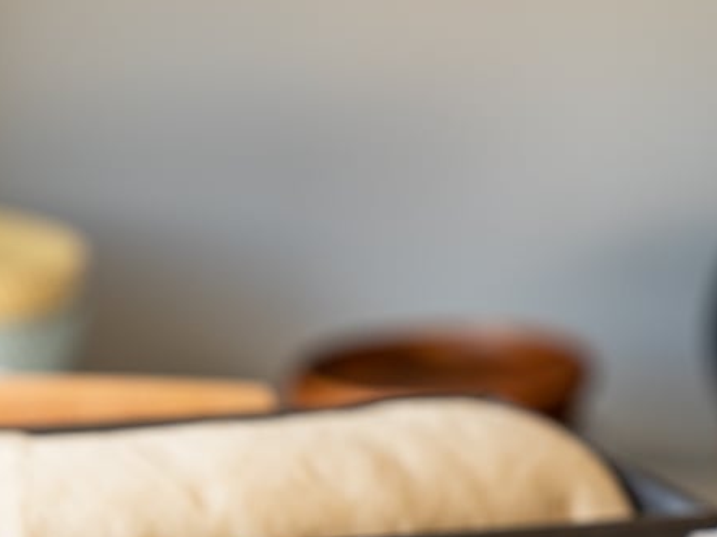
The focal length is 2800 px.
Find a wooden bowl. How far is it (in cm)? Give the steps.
Location: (445, 369)
Opposite edges: (287, 376), (588, 366)
Size in pixels = sqrt((588 - 287)^2 + (376 - 366)^2) = 301 px
Physical size ≈ 14.3 cm
Depth = focal length * physical size / size in pixels = 2800 * 14.3 / 301 = 133.0 cm
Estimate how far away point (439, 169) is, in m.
1.433
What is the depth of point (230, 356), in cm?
145.6
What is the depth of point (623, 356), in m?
1.509
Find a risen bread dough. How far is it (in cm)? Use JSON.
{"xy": [198, 484], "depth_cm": 70.5}
